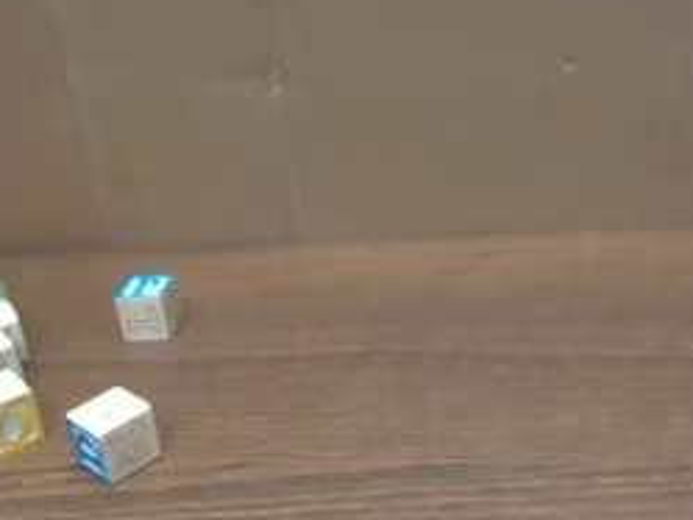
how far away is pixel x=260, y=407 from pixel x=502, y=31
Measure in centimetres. 28.4 centimetres
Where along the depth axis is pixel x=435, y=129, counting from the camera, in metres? 0.608 metres
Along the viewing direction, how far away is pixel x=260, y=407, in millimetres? 463 millimetres
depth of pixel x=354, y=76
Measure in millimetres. 601 millimetres
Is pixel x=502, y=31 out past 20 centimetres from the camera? yes
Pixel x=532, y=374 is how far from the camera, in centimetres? 46.2 centimetres
